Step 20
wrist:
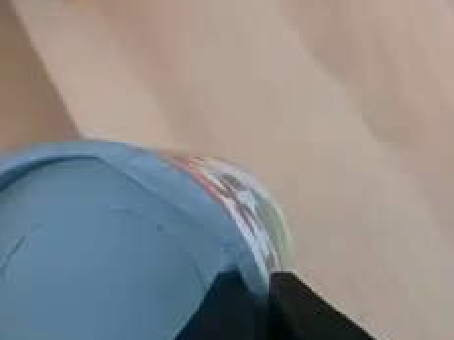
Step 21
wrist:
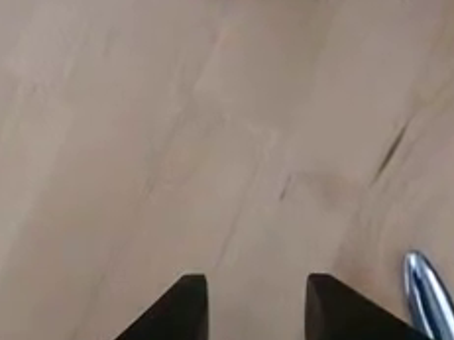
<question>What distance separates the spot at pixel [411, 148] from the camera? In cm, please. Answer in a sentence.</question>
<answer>It's 29.9 cm away.</answer>
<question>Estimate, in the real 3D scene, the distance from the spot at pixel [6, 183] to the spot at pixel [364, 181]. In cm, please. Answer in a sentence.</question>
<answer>I'd say 16.9 cm.</answer>
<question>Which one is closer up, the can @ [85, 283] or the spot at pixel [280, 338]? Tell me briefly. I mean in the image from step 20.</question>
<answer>The spot at pixel [280, 338], it seems.</answer>
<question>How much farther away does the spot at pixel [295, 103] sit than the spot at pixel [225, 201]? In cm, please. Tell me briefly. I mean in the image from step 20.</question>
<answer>About 21.1 cm further away.</answer>
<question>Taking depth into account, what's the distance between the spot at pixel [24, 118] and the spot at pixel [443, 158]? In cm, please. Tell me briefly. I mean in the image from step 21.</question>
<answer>Roughly 19.9 cm.</answer>
